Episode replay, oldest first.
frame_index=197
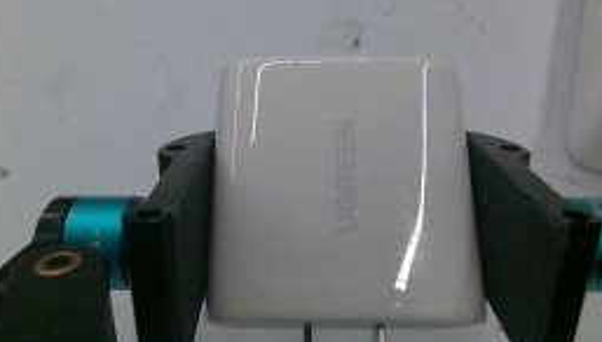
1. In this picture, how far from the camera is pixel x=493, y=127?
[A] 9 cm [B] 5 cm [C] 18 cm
C
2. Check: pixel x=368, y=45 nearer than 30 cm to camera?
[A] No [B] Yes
B
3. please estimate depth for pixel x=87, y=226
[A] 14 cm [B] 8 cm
B
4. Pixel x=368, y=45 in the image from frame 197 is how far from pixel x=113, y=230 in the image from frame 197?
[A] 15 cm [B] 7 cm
A
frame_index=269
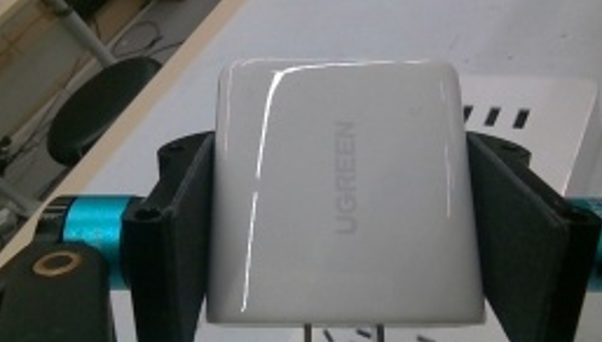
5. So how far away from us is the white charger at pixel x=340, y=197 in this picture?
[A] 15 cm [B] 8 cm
B
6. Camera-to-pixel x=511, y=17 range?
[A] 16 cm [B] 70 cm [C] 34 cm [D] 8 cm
C
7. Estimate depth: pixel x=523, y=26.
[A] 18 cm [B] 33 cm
B
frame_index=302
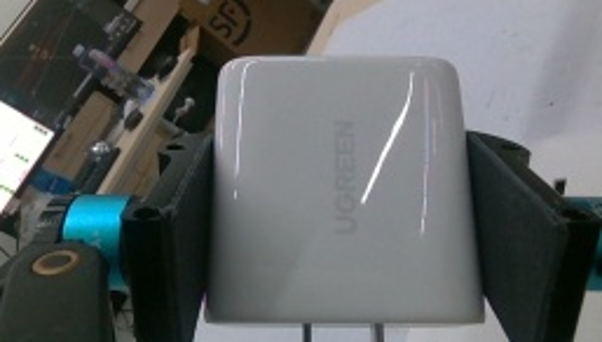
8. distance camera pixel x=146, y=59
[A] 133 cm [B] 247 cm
B
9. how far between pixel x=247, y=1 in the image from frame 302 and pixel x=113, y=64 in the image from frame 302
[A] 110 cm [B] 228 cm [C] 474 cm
A
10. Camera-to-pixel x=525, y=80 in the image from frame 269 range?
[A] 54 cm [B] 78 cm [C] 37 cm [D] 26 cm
D
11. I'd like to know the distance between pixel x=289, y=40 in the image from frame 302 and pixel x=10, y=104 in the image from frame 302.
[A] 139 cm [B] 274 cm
A
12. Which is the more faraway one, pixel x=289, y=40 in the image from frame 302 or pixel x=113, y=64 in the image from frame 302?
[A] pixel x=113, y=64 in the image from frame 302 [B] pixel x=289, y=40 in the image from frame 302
B
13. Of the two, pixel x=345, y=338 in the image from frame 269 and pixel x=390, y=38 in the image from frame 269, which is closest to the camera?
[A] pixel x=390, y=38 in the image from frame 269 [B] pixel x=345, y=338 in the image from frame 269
B
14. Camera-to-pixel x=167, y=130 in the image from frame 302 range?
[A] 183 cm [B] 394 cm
A
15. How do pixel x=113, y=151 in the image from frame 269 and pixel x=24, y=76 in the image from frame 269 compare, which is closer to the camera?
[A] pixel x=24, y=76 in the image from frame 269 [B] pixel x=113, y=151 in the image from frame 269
B
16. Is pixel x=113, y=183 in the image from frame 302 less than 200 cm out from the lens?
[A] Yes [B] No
A
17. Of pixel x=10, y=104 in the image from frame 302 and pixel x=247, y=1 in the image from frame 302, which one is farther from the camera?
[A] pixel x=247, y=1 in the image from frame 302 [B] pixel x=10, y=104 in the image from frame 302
A
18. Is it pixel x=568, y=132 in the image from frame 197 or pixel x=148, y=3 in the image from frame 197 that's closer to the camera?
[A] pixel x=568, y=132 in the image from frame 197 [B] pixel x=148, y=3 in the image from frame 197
A
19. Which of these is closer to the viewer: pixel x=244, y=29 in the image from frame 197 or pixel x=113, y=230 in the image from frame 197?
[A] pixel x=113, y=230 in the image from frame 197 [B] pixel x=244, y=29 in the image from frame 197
A
